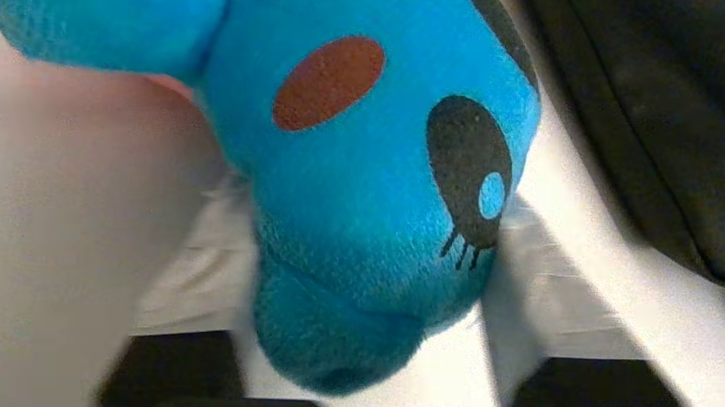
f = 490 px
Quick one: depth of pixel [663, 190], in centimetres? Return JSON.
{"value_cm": 26.2}
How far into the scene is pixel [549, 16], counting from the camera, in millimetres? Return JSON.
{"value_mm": 296}
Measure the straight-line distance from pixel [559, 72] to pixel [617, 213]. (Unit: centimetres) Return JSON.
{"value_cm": 8.9}
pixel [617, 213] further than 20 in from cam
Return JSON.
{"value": false}
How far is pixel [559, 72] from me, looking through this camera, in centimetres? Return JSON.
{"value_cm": 30.2}
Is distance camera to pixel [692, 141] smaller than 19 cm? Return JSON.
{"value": false}
